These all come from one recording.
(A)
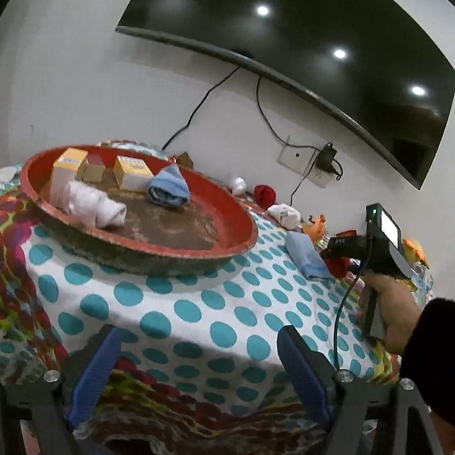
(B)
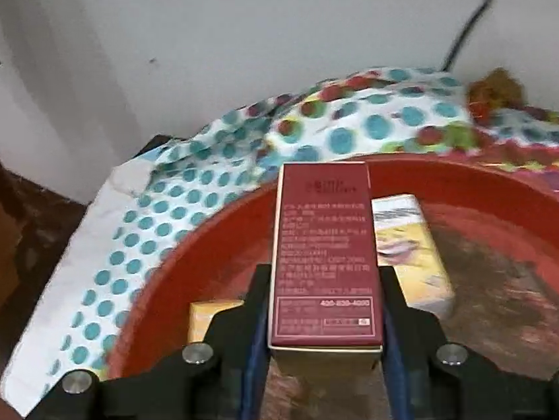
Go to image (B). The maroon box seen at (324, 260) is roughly 1 inch across.
